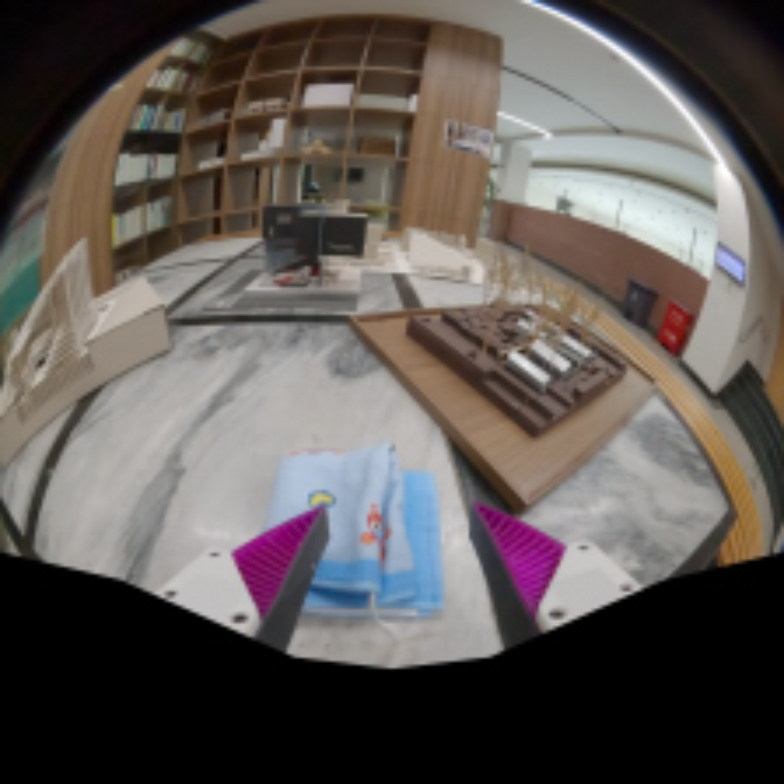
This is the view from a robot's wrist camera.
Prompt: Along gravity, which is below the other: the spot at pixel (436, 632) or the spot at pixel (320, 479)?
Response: The spot at pixel (436, 632)

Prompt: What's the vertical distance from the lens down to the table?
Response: 24.6 cm

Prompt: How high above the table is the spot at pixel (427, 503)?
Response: 1.7 cm

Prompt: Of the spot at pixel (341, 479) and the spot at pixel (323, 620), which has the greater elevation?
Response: The spot at pixel (341, 479)

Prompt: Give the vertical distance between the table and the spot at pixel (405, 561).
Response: 3.3 cm

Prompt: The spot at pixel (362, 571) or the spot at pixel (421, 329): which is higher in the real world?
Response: The spot at pixel (362, 571)

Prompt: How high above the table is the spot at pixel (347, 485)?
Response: 4.6 cm

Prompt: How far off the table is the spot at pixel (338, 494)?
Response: 4.5 cm

